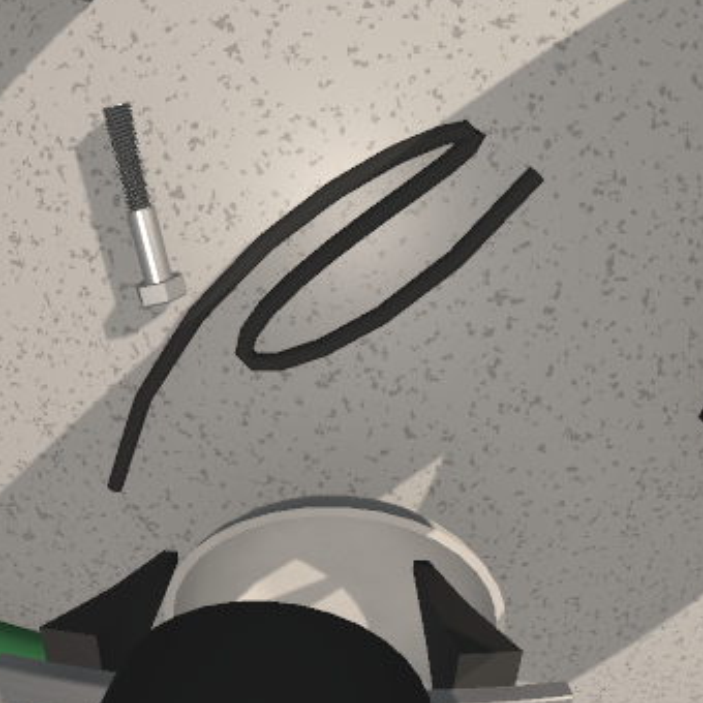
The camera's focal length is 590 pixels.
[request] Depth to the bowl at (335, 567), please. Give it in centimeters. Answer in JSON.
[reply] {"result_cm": 19.3}
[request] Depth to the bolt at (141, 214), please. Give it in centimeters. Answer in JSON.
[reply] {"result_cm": 14.3}
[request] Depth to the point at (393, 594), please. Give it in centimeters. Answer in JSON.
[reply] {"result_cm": 19.8}
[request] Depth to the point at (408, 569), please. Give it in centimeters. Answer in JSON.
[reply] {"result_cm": 19.4}
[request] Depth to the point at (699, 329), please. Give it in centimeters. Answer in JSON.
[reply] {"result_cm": 16.4}
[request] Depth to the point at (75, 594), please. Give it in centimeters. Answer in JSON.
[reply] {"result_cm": 20.8}
